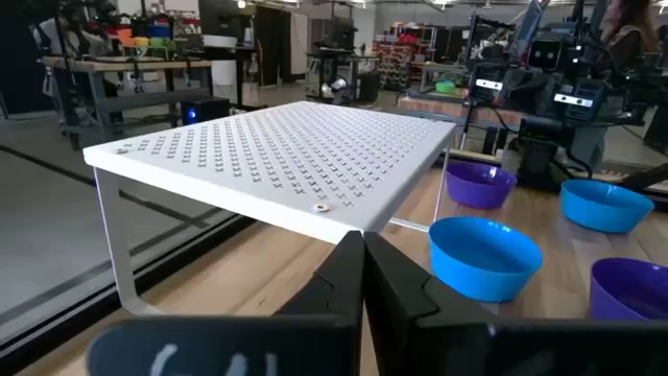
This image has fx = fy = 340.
**Question:** how far r the fingers from the purple bowl located at <629, 281>
**Answer:** about 40.6 cm

